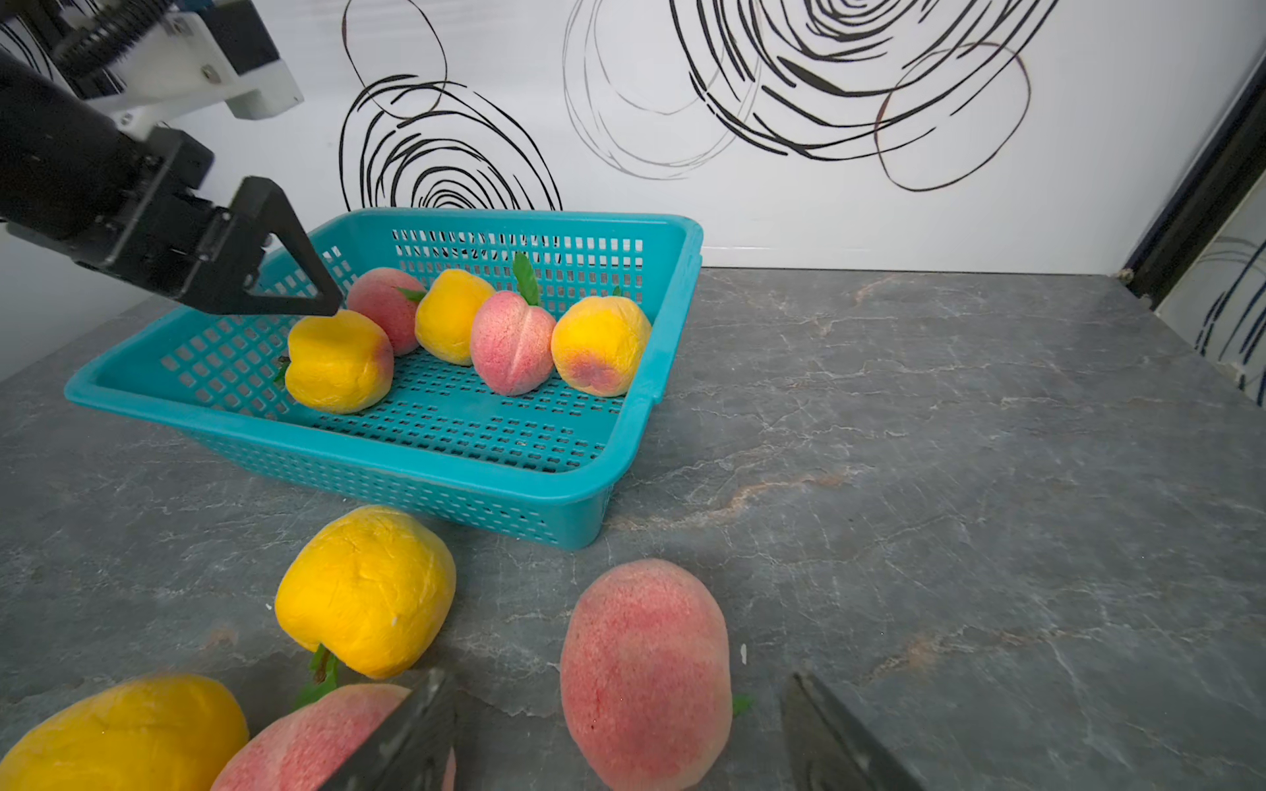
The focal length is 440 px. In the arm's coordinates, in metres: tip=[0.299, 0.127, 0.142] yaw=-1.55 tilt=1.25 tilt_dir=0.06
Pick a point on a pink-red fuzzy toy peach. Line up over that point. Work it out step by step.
Pink-red fuzzy toy peach: at (648, 704)
Where the gripper would land: (665, 735)
Offset right in the picture ≈ -0.006 m
Offset up in the picture ≈ 0.008 m
Picture right, in the arm's axes = (cos(yaw), sin(yaw)) = (cos(-1.55), sin(-1.55)) = (0.021, -1.000)
Picture up, in the arm's axes = (-sin(yaw), cos(yaw)) = (1.000, 0.021)
Move = offset right · picture right + offset up · picture up = -0.006 · (0.021, -1.000) + 0.008 · (1.000, 0.021) = (0.008, 0.006) m
Goal = tip + move = (0.299, 0.127) + (0.008, 0.006) = (0.307, 0.133) m
Distance to move = √(0.008² + 0.006²) = 0.010 m
Lined up already (within 0.02 m)? 0.010 < 0.02, so yes
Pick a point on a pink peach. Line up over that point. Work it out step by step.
Pink peach: at (376, 298)
Where the gripper would land: (665, 735)
Offset right in the picture ≈ -0.231 m
Offset up in the picture ≈ 0.295 m
Picture right, in the arm's axes = (cos(yaw), sin(yaw)) = (cos(-1.55), sin(-1.55)) = (0.021, -1.000)
Picture up, in the arm's axes = (-sin(yaw), cos(yaw)) = (1.000, 0.021)
Move = offset right · picture right + offset up · picture up = -0.231 · (0.021, -1.000) + 0.295 · (1.000, 0.021) = (0.290, 0.237) m
Goal = tip + move = (0.299, 0.127) + (0.290, 0.237) = (0.589, 0.364) m
Distance to move = √(0.290² + 0.237²) = 0.375 m
Lined up already (within 0.02 m)? 0.375 ≥ 0.02, so no
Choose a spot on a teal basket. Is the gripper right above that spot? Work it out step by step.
Teal basket: at (538, 476)
Where the gripper would land: (665, 735)
Offset right in the picture ≈ -0.045 m
Offset up in the picture ≈ 0.076 m
Picture right, in the arm's axes = (cos(yaw), sin(yaw)) = (cos(-1.55), sin(-1.55)) = (0.021, -1.000)
Picture up, in the arm's axes = (-sin(yaw), cos(yaw)) = (1.000, 0.021)
Move = offset right · picture right + offset up · picture up = -0.045 · (0.021, -1.000) + 0.076 · (1.000, 0.021) = (0.075, 0.047) m
Goal = tip + move = (0.299, 0.127) + (0.075, 0.047) = (0.374, 0.174) m
Distance to move = √(0.075² + 0.047²) = 0.089 m
Lined up (within 0.02 m)? 0.089 ≥ 0.02, so no
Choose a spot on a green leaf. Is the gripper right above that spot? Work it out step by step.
Green leaf: at (525, 273)
Where the gripper would land: (665, 735)
Offset right in the picture ≈ -0.089 m
Offset up in the picture ≈ 0.273 m
Picture right, in the arm's axes = (cos(yaw), sin(yaw)) = (cos(-1.55), sin(-1.55)) = (0.021, -1.000)
Picture up, in the arm's axes = (-sin(yaw), cos(yaw)) = (1.000, 0.021)
Move = offset right · picture right + offset up · picture up = -0.089 · (0.021, -1.000) + 0.273 · (1.000, 0.021) = (0.271, 0.095) m
Goal = tip + move = (0.299, 0.127) + (0.271, 0.095) = (0.570, 0.222) m
Distance to move = √(0.271² + 0.095²) = 0.287 m
Lined up (within 0.02 m)? 0.287 ≥ 0.02, so no
